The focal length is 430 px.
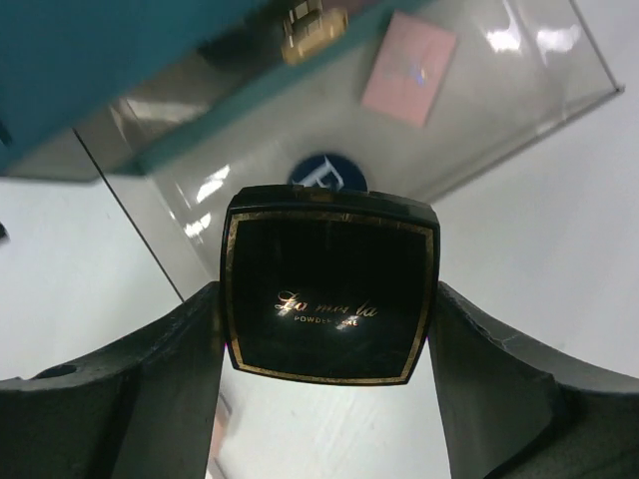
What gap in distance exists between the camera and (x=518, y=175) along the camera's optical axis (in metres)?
0.346

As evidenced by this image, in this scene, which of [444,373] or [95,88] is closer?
[444,373]

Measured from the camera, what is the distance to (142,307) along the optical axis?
37.5 centimetres

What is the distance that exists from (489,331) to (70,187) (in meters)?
0.376

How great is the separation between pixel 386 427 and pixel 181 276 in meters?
0.220

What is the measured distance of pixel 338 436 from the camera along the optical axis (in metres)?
0.376

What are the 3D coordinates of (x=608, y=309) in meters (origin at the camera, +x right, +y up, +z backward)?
(0.243, -0.059, -0.352)

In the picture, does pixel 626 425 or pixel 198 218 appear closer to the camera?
pixel 626 425

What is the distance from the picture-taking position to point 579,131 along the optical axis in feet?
1.116

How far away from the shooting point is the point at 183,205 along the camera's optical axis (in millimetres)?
364

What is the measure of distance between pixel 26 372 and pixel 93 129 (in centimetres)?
28.8

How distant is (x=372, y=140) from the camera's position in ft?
1.148

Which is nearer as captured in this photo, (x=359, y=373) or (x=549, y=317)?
(x=359, y=373)

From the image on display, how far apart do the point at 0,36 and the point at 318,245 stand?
0.187 metres

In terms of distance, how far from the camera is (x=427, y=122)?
34.6 cm

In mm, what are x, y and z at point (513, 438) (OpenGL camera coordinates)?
(34, -34, -73)

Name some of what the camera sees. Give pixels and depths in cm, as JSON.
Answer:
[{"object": "black compact", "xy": [329, 270], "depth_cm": 12.5}, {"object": "pink square", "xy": [408, 82], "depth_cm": 32.8}]

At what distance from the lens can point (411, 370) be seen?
0.453 feet
